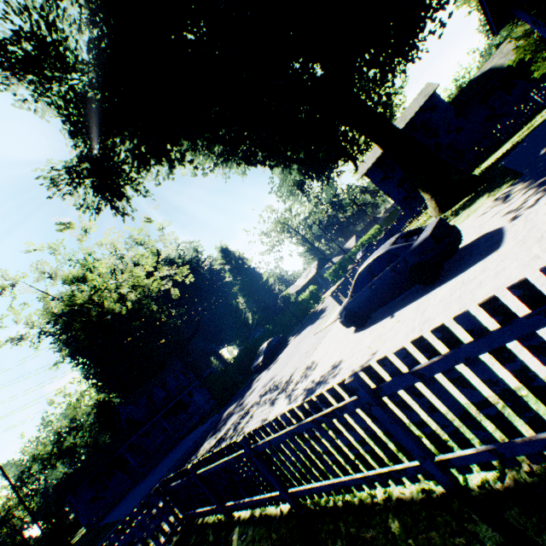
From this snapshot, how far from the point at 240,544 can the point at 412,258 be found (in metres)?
7.31

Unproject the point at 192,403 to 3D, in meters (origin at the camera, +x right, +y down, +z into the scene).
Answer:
(-12.71, 20.51, 43.03)

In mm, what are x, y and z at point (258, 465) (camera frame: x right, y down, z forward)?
(-225, 2904, 4121)

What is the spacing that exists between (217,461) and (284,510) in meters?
1.46

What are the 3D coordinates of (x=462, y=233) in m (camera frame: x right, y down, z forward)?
(6.61, -1.38, 9.50)

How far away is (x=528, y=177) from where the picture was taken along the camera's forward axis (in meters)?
8.80

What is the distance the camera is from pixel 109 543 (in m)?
14.3

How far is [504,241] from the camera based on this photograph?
609cm

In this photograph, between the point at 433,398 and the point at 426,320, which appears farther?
the point at 426,320

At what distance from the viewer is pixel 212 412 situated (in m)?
33.0

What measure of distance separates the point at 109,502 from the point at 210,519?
37.6 meters

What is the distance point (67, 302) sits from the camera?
2431cm

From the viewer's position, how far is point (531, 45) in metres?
19.5

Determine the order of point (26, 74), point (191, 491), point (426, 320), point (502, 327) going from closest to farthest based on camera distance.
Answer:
point (502, 327)
point (426, 320)
point (191, 491)
point (26, 74)

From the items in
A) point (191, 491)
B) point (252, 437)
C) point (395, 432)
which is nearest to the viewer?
point (395, 432)

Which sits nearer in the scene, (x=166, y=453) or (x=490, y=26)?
(x=490, y=26)

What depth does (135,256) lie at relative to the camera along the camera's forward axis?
28.6 m

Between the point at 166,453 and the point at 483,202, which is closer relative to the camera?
the point at 483,202

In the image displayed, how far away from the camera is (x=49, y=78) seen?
13727mm

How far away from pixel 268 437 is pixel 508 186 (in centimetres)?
1184

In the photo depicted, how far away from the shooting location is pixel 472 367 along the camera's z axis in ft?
6.77

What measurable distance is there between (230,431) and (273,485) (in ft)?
34.0

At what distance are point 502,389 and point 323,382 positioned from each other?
6492mm
